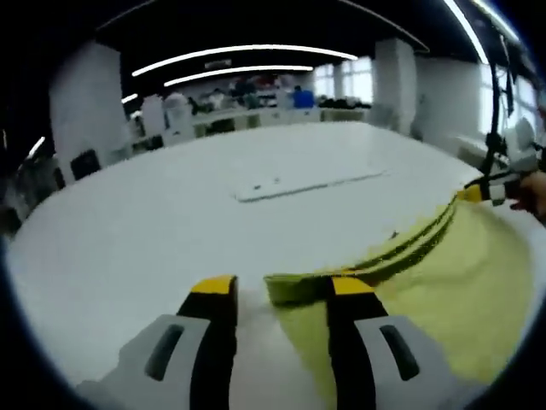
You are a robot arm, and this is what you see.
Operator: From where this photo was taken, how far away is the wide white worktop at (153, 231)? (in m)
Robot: roughly 0.186 metres
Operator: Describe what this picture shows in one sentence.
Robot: A wrist-camera view of a gripper with yellow-tipped fingers at the edge of a yellow-green cloth on a big white table, with another gripper at the right and a lab or office in the background.
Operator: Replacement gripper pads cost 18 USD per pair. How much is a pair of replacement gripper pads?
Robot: 18 USD
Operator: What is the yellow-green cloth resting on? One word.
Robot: Table
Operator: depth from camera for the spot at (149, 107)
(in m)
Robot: roughly 1.445 metres
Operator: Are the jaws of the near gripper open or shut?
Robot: Open, with a gap
